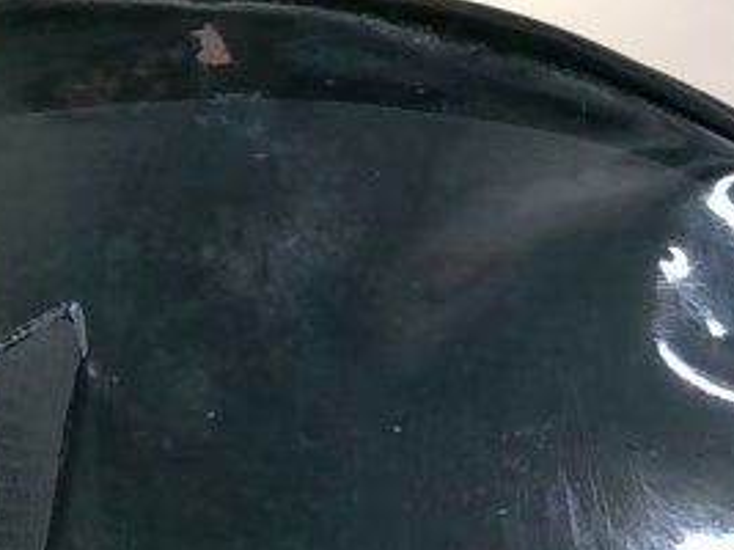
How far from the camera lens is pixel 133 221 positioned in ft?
0.39

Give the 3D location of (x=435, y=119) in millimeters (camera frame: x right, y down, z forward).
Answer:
(8, -17, 121)

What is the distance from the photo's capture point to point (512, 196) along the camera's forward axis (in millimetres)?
116

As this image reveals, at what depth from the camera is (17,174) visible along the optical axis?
0.12 meters

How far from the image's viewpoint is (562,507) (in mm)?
100

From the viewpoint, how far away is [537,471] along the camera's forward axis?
102 millimetres

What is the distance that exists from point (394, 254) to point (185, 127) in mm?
30

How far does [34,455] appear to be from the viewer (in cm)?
9.4

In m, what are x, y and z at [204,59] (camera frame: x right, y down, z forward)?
(-0.019, -0.026, 0.128)

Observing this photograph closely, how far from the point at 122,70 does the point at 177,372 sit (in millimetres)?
41

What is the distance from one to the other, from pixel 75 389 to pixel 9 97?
42mm

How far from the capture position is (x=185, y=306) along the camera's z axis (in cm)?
11.3

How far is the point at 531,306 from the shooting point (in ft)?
0.36

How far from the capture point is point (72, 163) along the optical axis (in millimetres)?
125

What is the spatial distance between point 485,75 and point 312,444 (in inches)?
1.81

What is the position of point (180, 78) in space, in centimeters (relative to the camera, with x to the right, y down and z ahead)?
(-2.2, -2.3, 12.8)

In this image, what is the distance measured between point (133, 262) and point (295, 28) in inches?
1.32

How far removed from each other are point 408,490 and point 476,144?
0.131 feet
